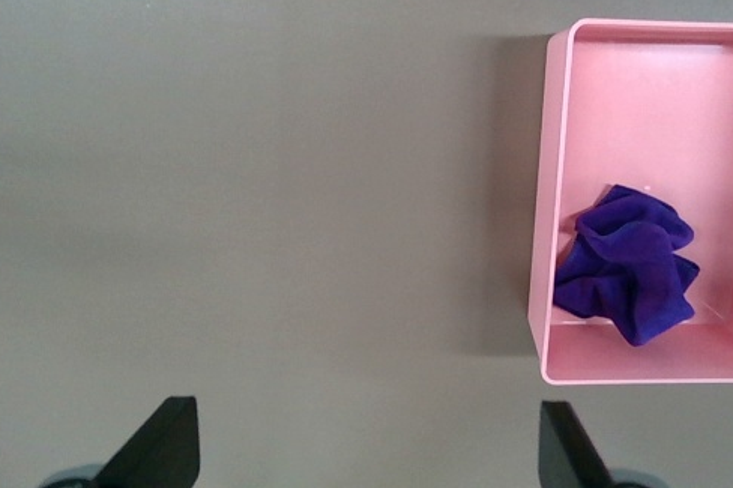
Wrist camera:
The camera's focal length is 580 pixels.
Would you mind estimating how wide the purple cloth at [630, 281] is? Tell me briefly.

11.5 centimetres wide.

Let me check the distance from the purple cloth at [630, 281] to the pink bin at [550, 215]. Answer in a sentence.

The distance is about 13.7 centimetres.

